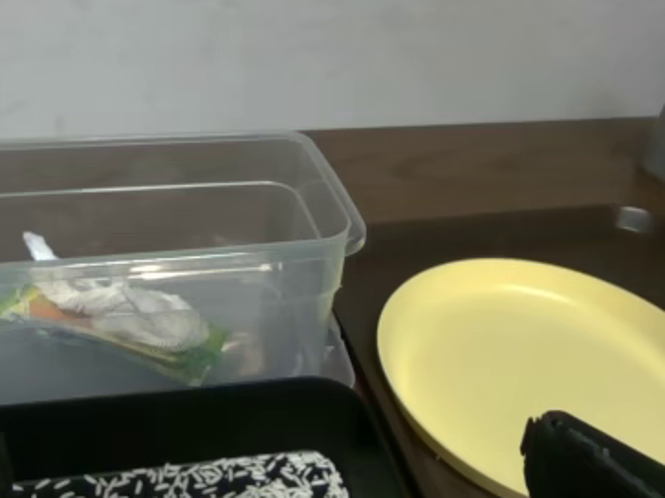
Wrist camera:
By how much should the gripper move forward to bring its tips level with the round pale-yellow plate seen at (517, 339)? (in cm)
21.9 centimetres
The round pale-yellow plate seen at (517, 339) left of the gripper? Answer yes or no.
no
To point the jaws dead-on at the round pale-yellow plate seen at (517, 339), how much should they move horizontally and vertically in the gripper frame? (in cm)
right 15.1 centimetres / down 13.7 centimetres
